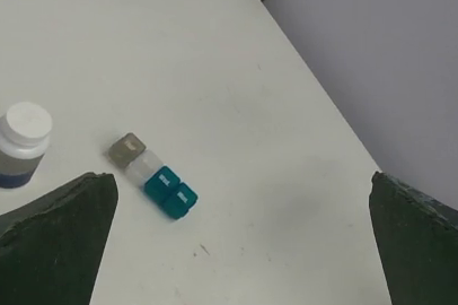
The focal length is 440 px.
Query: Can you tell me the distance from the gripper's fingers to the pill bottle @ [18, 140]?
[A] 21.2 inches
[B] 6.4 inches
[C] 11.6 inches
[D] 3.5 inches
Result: C
